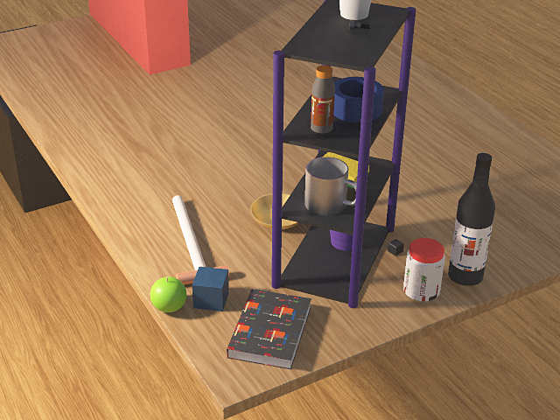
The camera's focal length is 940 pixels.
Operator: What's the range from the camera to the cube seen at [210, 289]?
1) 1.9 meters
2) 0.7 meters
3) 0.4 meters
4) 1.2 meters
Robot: 1) 1.9 meters
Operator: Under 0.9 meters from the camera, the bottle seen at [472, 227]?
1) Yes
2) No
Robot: 2) No
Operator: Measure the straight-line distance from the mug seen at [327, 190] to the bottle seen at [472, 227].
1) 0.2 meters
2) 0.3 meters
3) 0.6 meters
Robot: 2) 0.3 meters
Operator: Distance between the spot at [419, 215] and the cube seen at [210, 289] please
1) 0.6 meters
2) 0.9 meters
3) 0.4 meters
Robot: 1) 0.6 meters
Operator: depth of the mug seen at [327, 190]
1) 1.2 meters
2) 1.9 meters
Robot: 2) 1.9 meters
